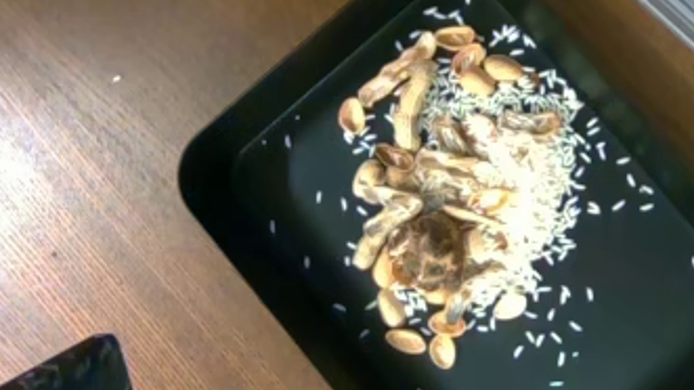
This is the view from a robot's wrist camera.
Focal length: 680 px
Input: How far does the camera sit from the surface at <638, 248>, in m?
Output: 0.329
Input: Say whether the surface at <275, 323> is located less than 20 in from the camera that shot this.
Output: yep
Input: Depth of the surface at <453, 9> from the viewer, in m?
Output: 0.339
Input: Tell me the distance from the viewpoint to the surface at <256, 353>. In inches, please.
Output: 15.0
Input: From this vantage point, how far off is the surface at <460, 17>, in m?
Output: 0.339
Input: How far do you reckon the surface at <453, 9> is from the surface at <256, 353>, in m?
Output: 0.207
